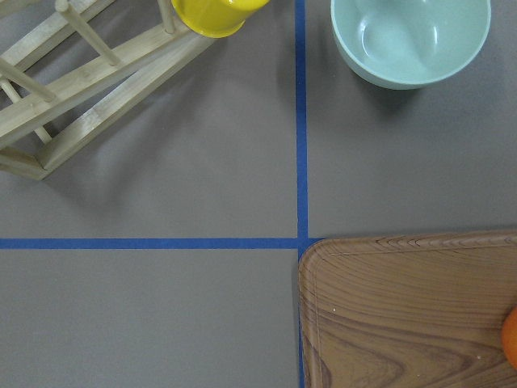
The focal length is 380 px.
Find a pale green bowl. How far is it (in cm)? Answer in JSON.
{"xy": [401, 44], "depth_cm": 36.5}
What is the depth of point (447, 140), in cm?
35.9
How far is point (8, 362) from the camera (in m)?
0.348
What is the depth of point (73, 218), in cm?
36.1
